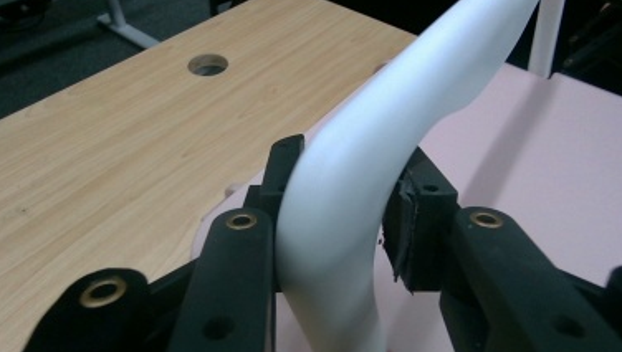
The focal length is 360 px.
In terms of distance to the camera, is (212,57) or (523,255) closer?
(523,255)

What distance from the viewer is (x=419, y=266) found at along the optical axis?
0.087 metres

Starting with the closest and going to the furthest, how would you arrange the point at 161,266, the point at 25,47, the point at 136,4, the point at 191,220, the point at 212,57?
the point at 161,266 < the point at 191,220 < the point at 212,57 < the point at 25,47 < the point at 136,4

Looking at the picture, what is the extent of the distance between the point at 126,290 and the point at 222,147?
12.24 inches

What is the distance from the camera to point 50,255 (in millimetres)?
282

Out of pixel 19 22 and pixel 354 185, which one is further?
pixel 19 22

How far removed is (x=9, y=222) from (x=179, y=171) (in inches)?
5.48

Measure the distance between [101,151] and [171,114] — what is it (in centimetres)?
7.8

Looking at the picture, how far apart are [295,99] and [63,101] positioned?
25.5 cm

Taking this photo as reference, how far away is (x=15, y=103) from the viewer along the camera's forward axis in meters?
1.345

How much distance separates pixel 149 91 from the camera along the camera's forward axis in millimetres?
415

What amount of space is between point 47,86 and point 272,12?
1301mm

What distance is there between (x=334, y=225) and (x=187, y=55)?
0.449 metres

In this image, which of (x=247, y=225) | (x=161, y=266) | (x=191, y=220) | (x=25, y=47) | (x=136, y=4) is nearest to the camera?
(x=247, y=225)

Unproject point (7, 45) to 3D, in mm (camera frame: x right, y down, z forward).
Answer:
(-1305, -562, 1560)

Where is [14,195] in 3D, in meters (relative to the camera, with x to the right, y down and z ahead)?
(-0.260, 0.017, 0.316)

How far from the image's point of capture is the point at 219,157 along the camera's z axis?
13.98 inches

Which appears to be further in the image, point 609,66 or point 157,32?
point 157,32

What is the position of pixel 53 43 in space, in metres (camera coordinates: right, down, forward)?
(-1.130, -0.582, 1.588)

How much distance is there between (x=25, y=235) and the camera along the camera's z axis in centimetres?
29.2

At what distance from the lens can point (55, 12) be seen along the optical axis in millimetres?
1747

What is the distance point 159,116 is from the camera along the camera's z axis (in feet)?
1.277

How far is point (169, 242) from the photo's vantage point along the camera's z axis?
0.965 ft
